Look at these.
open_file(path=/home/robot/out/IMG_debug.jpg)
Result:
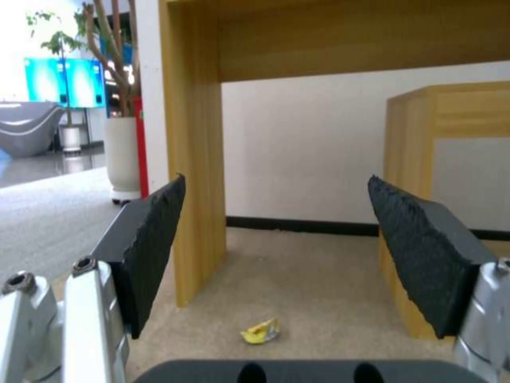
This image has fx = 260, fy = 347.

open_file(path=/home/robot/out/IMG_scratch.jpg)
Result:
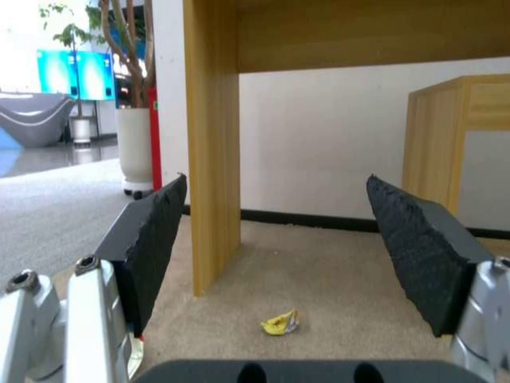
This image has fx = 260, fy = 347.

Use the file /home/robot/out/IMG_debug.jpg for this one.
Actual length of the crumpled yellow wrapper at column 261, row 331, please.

11.0 cm

